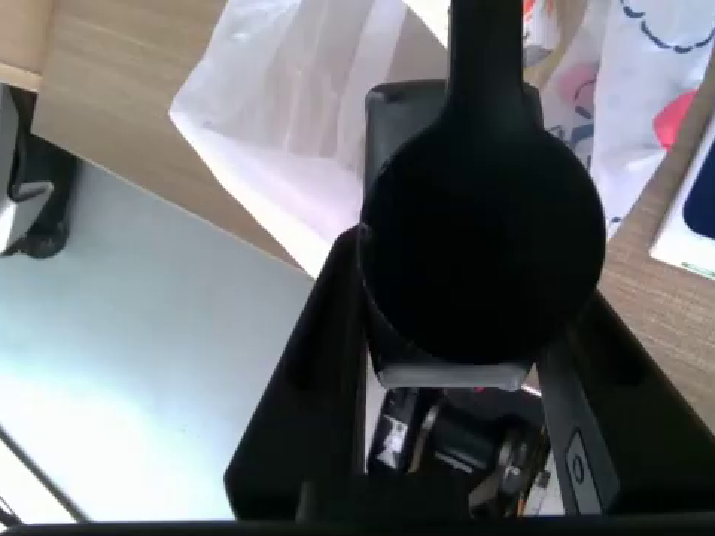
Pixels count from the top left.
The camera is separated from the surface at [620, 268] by 26.3 cm.
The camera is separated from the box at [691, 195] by 19.9 cm.
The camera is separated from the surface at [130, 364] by 164.3 cm.
